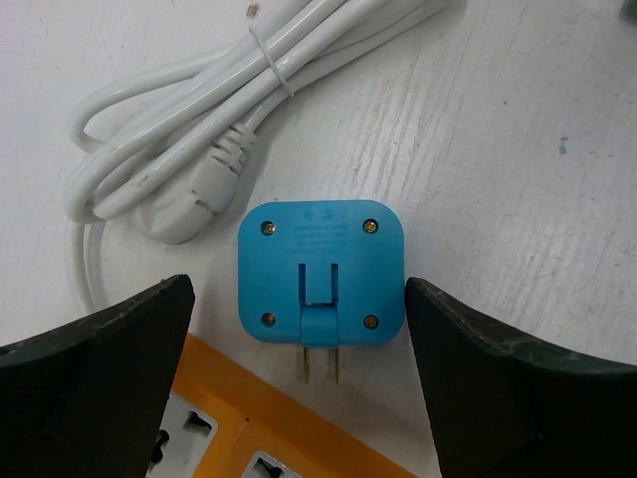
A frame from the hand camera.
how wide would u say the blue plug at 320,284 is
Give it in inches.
2.5 in

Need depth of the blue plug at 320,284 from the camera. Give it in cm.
15.0 cm

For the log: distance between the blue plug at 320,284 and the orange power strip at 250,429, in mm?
58 mm

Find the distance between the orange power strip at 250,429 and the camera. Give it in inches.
5.5 in

